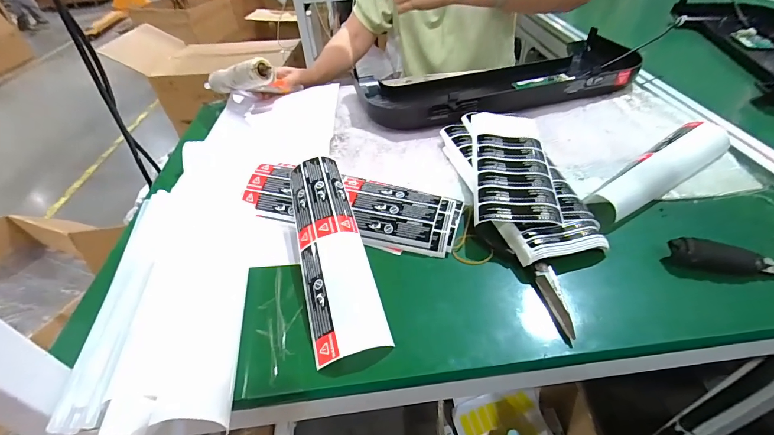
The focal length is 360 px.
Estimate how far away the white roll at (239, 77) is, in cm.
63.0
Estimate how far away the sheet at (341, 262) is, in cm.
37.2
